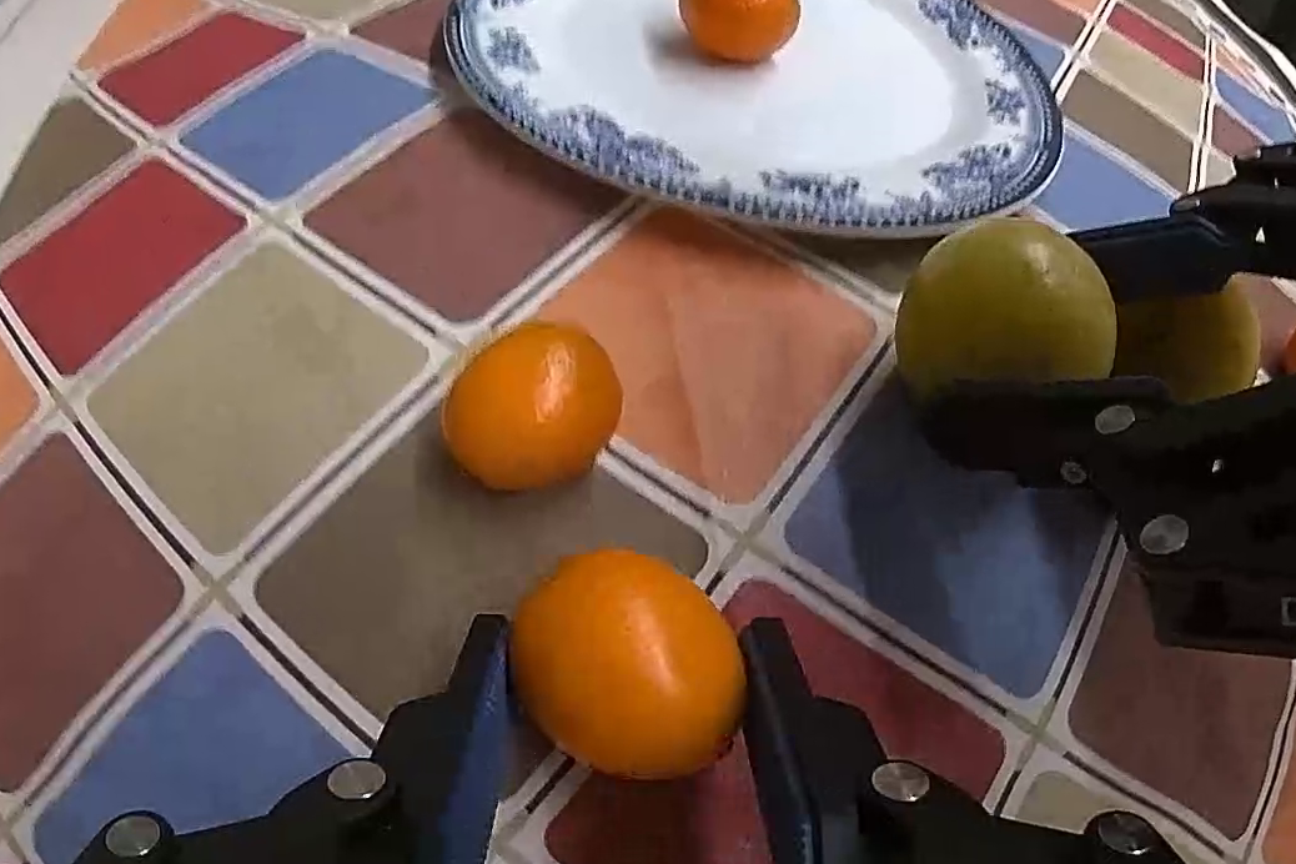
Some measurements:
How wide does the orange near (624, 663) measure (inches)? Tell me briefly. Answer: Width-wise, the orange near (624, 663) comes in at 1.4in.
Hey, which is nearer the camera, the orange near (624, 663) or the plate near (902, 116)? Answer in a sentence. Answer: Comparing the orange near (624, 663) with the plate near (902, 116), the nearer to the camera is the orange.
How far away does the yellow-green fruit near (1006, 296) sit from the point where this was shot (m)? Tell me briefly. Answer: The yellow-green fruit near (1006, 296) is at a depth of 0.131m.
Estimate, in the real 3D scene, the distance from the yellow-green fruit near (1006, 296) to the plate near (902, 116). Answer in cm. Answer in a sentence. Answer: As the crow flies, the yellow-green fruit near (1006, 296) to the plate near (902, 116) is 12.8cm.
